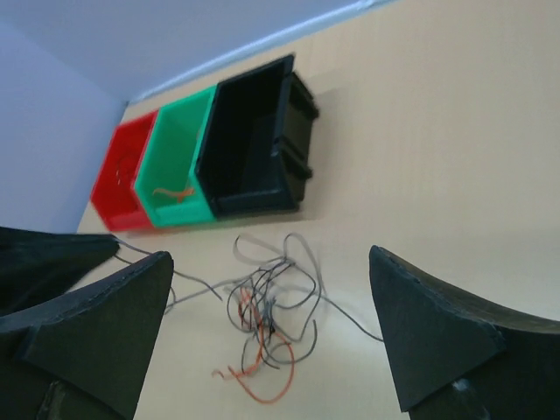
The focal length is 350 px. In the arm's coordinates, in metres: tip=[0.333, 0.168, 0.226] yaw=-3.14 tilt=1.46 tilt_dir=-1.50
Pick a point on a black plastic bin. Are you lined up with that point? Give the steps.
Black plastic bin: pixel (254, 170)
Spot straight below the gripper: (405, 340)
Error right in the image: about -0.151 m
Error up in the image: about 0.236 m
Image right, in the arm's axes = (cos(yaw), sin(yaw)) = (cos(-3.14), sin(-3.14)) = (-1.000, -0.002)
Image up, in the arm's axes = (-sin(yaw), cos(yaw)) = (0.002, -1.000)
Move = error right * image right + error up * image up = -0.151 * (-1.000, -0.002) + 0.236 * (0.002, -1.000) = (0.151, -0.236) m
Target = tip + move = (0.333, 0.168) + (0.151, -0.236) = (0.484, -0.068) m
Length of the move = sqrt(0.151^2 + (-0.236)^2) = 0.280 m
Lined up (within 0.02 m)? 0.280 >= 0.02, so no
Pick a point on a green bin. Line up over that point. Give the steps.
Green bin: pixel (166, 172)
Spot straight below the gripper: (405, 340)
Error right in the image: about -0.285 m
Error up in the image: about 0.264 m
Image right, in the arm's axes = (cos(yaw), sin(yaw)) = (cos(-3.14), sin(-3.14)) = (-1.000, -0.002)
Image up, in the arm's axes = (-sin(yaw), cos(yaw)) = (0.002, -1.000)
Move = error right * image right + error up * image up = -0.285 * (-1.000, -0.002) + 0.264 * (0.002, -1.000) = (0.286, -0.263) m
Target = tip + move = (0.333, 0.168) + (0.286, -0.263) = (0.619, -0.095) m
Length of the move = sqrt(0.286^2 + (-0.263)^2) = 0.389 m
Lined up before the move (within 0.02 m)? 0.389 >= 0.02, so no
